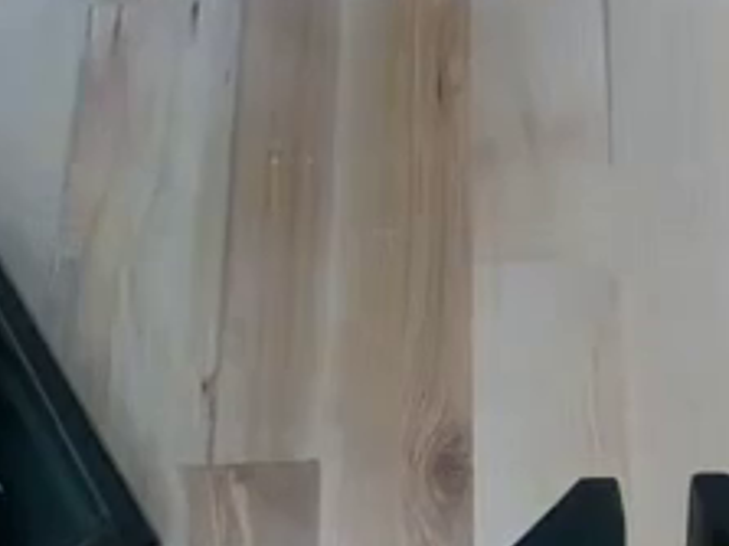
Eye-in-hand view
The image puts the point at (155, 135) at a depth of 362 mm.
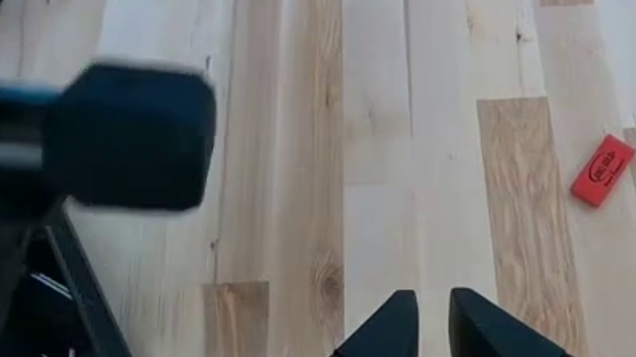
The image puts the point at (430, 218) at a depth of 305 mm.
